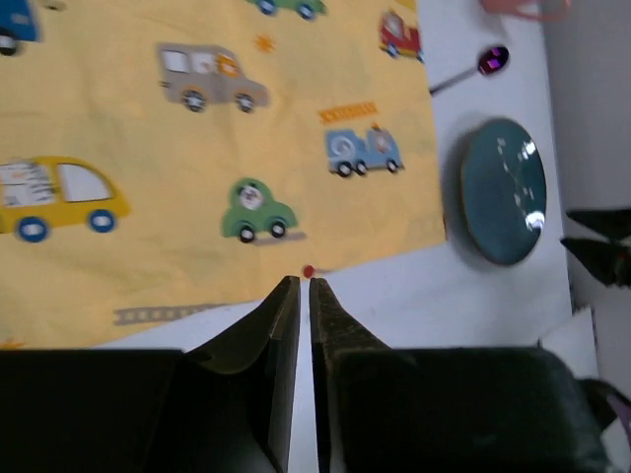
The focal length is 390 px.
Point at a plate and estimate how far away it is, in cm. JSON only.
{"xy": [504, 193], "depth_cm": 59.2}
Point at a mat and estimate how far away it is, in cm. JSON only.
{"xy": [197, 149], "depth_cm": 33.7}
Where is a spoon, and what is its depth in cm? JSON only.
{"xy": [490, 61], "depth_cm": 56.4}
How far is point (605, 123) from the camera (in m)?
0.656
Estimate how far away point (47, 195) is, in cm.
27.2
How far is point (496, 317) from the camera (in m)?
0.592
